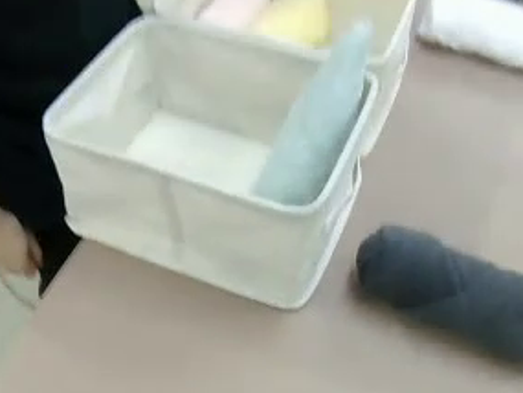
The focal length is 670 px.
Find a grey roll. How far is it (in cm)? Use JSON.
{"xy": [465, 296], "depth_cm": 58.4}
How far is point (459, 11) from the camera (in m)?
0.852
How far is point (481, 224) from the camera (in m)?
0.715
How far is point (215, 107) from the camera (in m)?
0.777
